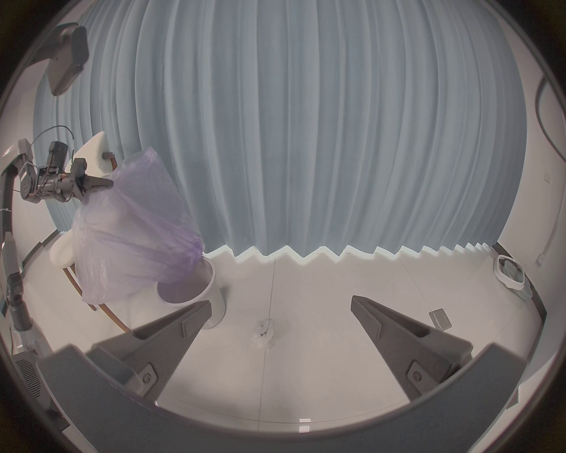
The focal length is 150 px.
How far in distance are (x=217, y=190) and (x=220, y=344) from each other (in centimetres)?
66.2

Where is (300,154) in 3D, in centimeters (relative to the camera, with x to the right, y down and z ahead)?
(7.3, -29.4, 58.1)

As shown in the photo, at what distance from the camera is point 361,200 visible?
2.125 feet

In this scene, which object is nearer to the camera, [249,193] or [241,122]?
[241,122]

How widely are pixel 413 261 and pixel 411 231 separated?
17.6 centimetres

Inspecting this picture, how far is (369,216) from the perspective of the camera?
2.284 feet

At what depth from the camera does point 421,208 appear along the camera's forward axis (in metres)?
0.617

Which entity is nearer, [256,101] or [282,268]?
[256,101]

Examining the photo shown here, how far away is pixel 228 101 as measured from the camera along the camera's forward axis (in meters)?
0.487

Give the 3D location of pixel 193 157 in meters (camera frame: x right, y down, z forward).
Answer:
(-0.411, -0.321, 0.608)

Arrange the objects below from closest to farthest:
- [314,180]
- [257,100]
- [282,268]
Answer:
[257,100]
[314,180]
[282,268]

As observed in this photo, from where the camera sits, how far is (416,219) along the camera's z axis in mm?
655

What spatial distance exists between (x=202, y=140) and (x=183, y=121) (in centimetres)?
12.6

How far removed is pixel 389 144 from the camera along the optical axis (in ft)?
1.613

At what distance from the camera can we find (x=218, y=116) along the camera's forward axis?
0.492 metres

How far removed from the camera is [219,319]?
0.540 metres

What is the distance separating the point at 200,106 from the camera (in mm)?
522

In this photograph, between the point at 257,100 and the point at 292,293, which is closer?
the point at 257,100

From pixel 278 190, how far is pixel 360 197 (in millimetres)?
375

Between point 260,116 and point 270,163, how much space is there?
18.6 cm

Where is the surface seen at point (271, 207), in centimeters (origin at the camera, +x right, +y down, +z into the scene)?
(-5.3, -9.2, 71.0)

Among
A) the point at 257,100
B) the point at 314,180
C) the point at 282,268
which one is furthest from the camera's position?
the point at 282,268

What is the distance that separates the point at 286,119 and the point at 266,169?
219 millimetres
